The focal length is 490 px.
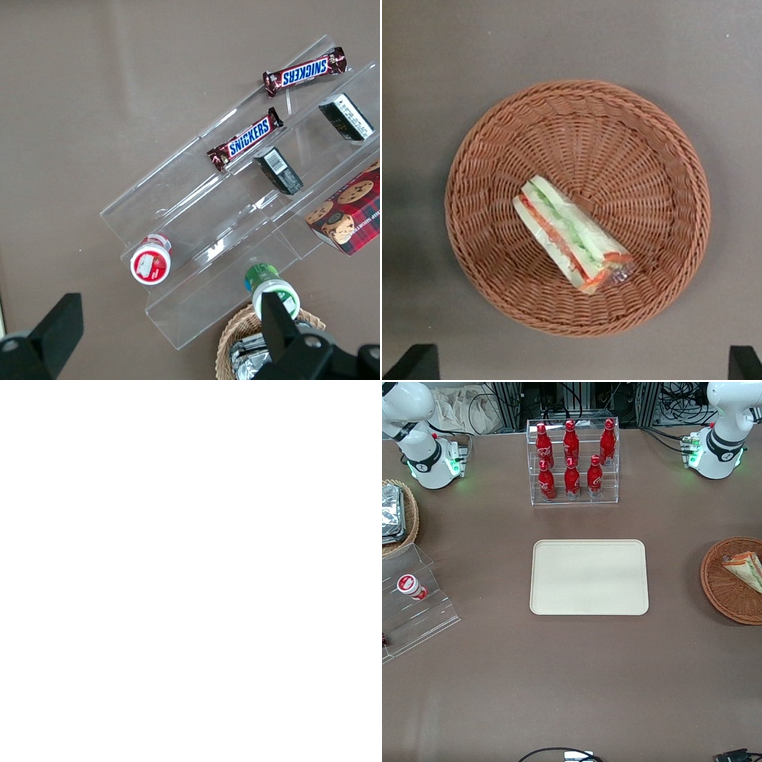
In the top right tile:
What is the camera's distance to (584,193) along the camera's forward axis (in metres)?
0.578

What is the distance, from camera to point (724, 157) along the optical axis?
56.4cm

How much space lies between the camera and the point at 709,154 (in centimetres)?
56.5

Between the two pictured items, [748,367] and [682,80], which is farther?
[682,80]

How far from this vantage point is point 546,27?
55.9 centimetres

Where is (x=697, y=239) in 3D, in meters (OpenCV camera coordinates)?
(0.138, 0.054, 0.530)

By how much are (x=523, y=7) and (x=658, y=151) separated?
220 millimetres

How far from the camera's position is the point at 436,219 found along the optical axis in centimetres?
62.6

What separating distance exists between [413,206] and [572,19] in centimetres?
29.5

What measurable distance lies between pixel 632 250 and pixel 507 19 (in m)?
0.302

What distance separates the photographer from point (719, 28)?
534mm

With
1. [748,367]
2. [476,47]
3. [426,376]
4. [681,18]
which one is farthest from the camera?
[476,47]

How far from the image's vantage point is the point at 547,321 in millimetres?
583

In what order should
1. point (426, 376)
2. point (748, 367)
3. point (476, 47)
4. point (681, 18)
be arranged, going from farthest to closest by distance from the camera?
point (476, 47)
point (681, 18)
point (426, 376)
point (748, 367)

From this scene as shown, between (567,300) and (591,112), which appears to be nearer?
(591,112)

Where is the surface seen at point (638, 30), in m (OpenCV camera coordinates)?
(0.074, -0.179, 0.546)

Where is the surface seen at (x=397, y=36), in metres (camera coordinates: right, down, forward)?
(-0.196, -0.175, 0.583)

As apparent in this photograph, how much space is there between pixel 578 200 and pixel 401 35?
27.4 cm

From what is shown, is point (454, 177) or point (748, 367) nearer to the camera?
point (748, 367)

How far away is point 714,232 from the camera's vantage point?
23.01 inches

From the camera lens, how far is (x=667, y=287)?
554 mm

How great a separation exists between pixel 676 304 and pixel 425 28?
44.2 cm

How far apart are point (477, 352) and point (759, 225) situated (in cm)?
39.8
